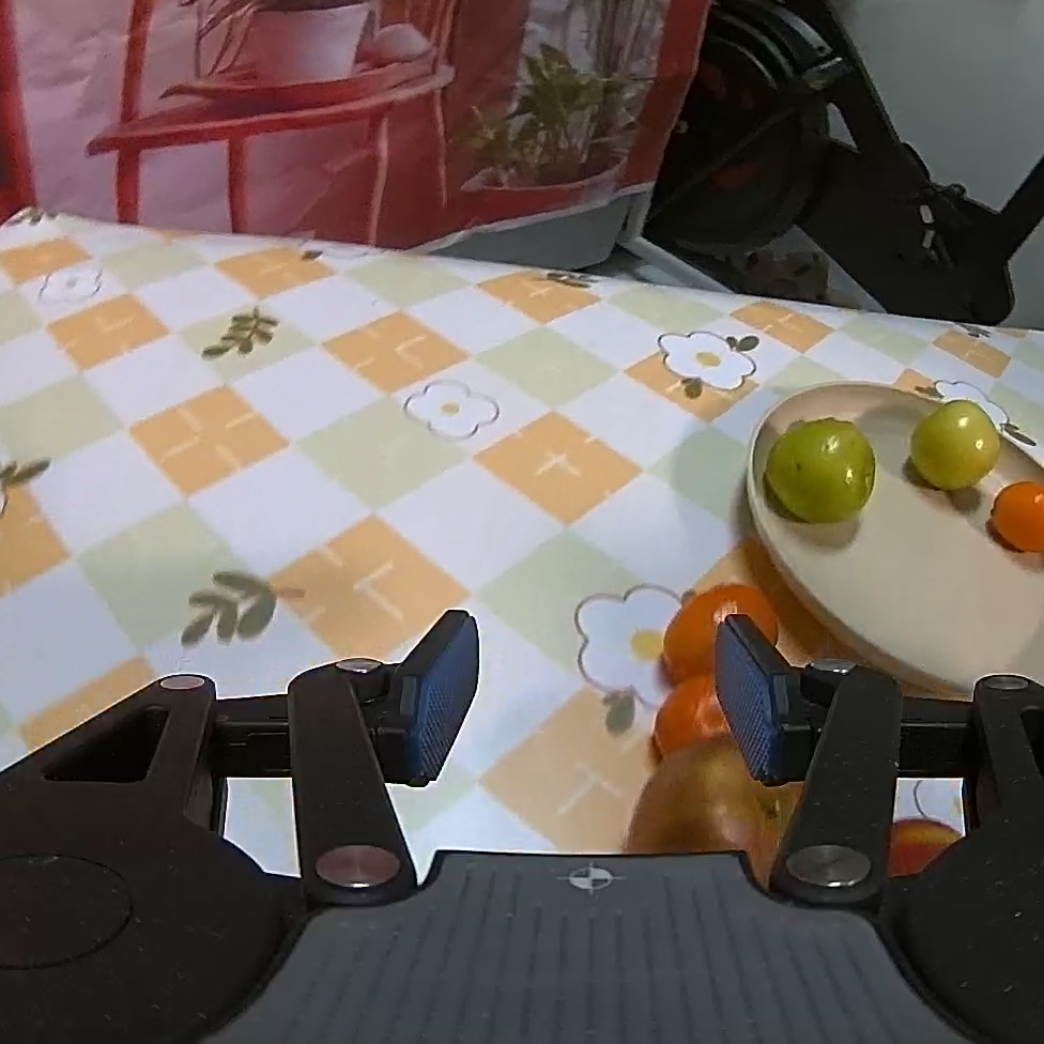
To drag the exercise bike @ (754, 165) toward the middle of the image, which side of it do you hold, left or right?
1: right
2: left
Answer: 2
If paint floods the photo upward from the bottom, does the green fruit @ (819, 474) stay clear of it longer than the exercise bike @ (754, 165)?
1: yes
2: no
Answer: 2
